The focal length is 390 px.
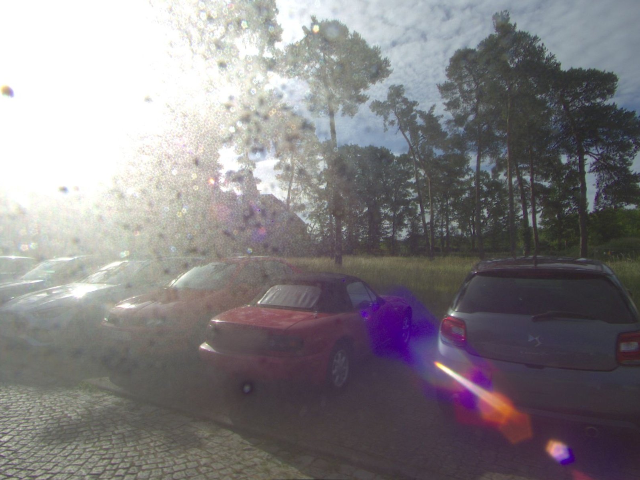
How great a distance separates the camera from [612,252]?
5680cm

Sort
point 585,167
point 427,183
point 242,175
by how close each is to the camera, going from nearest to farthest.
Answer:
point 242,175, point 585,167, point 427,183

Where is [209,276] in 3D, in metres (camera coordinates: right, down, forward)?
(-2.20, 0.70, 7.68)

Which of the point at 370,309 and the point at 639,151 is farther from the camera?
the point at 639,151

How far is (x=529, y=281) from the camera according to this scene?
3448 millimetres

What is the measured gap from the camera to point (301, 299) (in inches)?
234

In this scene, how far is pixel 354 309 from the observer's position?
4729 millimetres

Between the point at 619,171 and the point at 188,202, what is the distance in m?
41.7

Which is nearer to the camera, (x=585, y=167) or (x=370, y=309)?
(x=370, y=309)

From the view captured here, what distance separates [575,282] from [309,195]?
57.6 m

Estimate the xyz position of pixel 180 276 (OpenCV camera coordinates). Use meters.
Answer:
(-2.54, 0.63, 6.98)

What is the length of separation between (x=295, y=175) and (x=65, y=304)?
52735 mm

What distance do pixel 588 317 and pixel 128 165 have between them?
13189 mm

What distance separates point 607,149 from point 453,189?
61.2 ft

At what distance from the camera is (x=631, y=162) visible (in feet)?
128

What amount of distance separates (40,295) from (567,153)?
142 ft

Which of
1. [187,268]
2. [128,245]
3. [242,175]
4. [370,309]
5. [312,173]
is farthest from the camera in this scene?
[128,245]

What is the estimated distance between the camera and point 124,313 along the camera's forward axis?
17.8 ft

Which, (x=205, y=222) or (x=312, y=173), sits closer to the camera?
(x=205, y=222)

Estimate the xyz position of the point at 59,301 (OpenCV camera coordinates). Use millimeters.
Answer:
(-4187, 953, 6121)

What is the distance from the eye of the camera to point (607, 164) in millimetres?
39695

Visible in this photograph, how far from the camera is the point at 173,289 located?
629 cm

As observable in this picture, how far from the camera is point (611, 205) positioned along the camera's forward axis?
40226 mm
